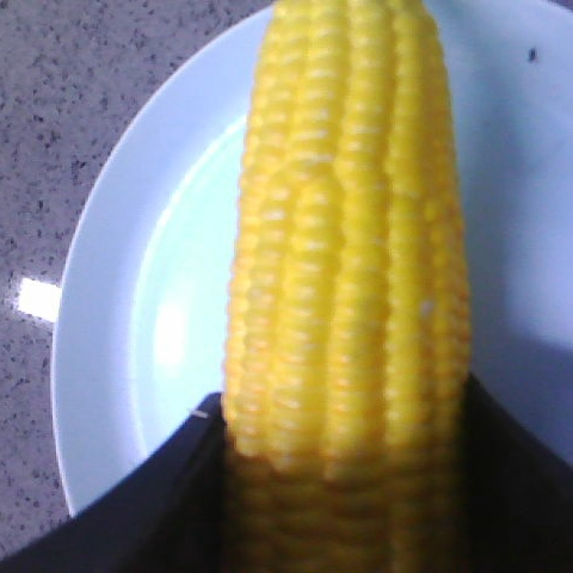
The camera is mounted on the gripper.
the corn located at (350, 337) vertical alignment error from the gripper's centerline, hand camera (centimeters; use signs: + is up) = +3
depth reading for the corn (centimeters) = 10
